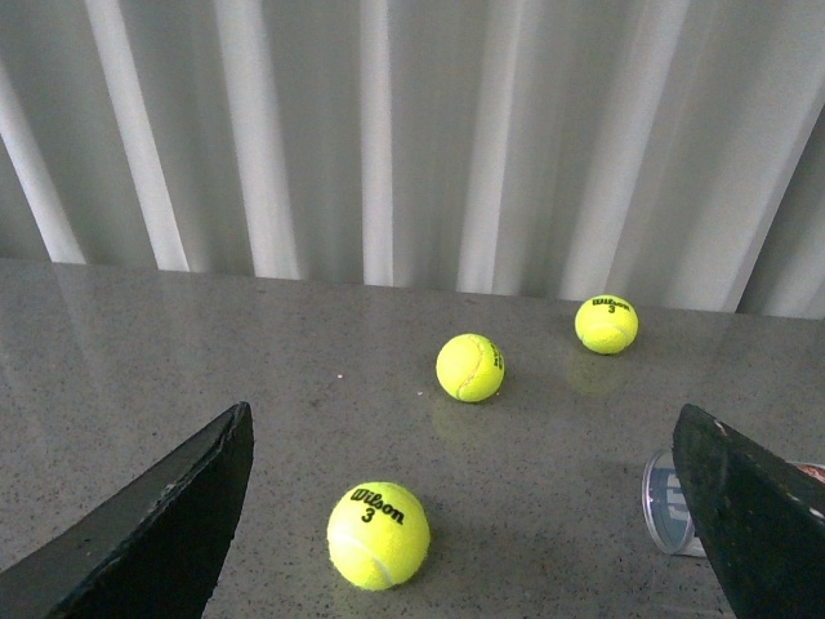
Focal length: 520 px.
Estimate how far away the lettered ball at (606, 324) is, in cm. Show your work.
Actual span ~ 6.8 cm
Edges: (575, 324), (638, 324)
Span in pixels = 638 - 575 = 63 px
Depth = focal length * actual span / span in pixels = 520 * 6.8 / 63 = 56.1 cm
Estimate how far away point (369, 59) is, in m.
0.558
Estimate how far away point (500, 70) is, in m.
0.559
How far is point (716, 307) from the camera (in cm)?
70.1
